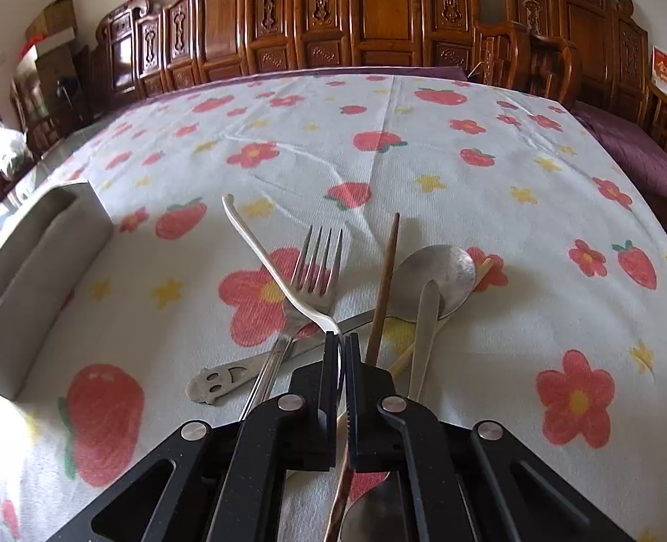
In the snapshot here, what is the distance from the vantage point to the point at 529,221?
195 millimetres

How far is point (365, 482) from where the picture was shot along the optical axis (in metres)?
0.105

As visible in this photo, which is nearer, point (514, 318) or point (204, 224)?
point (514, 318)

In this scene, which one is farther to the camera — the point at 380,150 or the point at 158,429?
the point at 380,150

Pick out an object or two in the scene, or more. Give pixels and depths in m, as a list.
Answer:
- metal spoon (443, 274): 0.152 m
- metal fork (308, 297): 0.170 m
- smiley-ended handle (215, 382): 0.140 m
- brown chopstick (385, 280): 0.166 m
- white plastic fork (263, 259): 0.188 m

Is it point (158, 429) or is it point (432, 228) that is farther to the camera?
point (432, 228)

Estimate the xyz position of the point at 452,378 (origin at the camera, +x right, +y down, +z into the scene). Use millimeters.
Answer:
(56, 51, 131)

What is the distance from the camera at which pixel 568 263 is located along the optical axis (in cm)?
16.6

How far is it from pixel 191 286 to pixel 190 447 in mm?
140

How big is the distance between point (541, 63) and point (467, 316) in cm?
82.2

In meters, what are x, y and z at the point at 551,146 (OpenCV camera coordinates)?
(0.255, -0.145, 0.273)

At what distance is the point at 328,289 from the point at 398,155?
0.161m

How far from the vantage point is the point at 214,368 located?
0.145m

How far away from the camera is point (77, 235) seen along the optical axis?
0.193m

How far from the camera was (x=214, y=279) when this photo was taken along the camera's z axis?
0.187 meters

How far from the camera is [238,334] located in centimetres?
15.9

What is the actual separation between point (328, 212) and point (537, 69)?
81.4 centimetres

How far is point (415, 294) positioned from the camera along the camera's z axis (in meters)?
0.157
